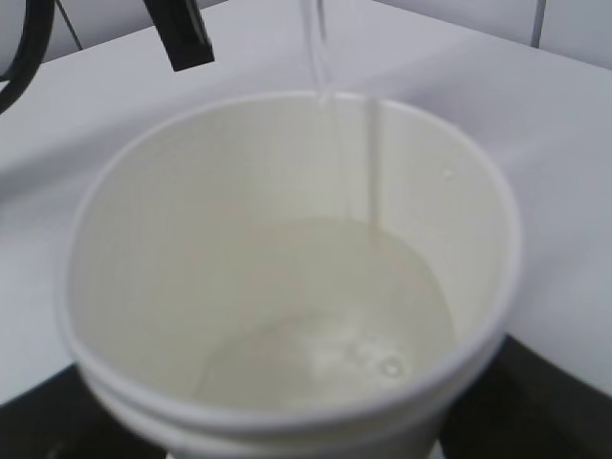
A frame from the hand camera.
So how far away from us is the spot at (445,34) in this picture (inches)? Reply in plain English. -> Looking through the camera, the spot at (445,34) is about 17.8 in away.
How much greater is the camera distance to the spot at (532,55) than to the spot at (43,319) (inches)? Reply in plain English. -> Along the viewing axis, the spot at (532,55) lies beyond the spot at (43,319) by 5.3 in.
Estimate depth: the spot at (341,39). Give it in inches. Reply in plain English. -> The estimated depth of the spot at (341,39) from the camera is 19.3 in.
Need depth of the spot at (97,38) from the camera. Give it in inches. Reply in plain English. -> The depth of the spot at (97,38) is 25.1 in.
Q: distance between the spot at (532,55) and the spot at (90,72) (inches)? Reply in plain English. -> The distance of the spot at (532,55) from the spot at (90,72) is about 18.5 in.
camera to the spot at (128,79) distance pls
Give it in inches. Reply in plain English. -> In this image, the depth of the spot at (128,79) is roughly 20.1 in.
